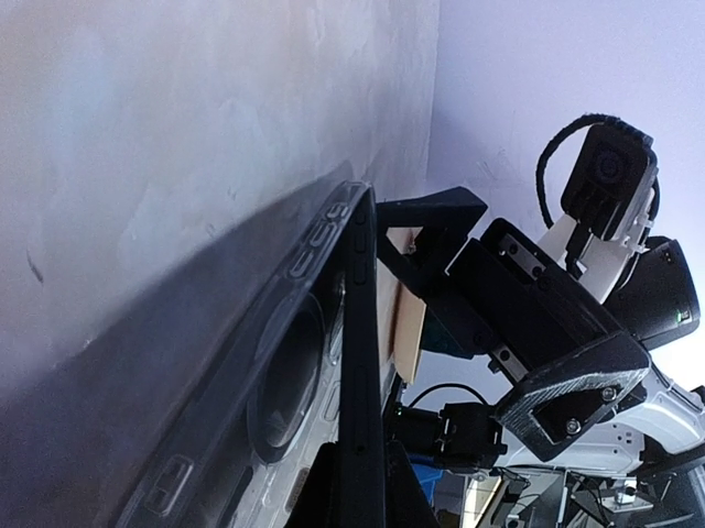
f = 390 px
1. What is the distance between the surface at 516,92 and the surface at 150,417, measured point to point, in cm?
roughly 56.4 centimeters
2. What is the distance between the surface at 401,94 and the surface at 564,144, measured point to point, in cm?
roughly 37.2 centimeters
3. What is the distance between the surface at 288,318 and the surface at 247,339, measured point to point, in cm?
roughly 1.1 centimeters
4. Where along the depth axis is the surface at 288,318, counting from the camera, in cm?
roughly 8.9 centimeters
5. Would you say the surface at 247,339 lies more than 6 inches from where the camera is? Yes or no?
no
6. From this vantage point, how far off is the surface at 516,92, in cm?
roughly 47.9 centimeters
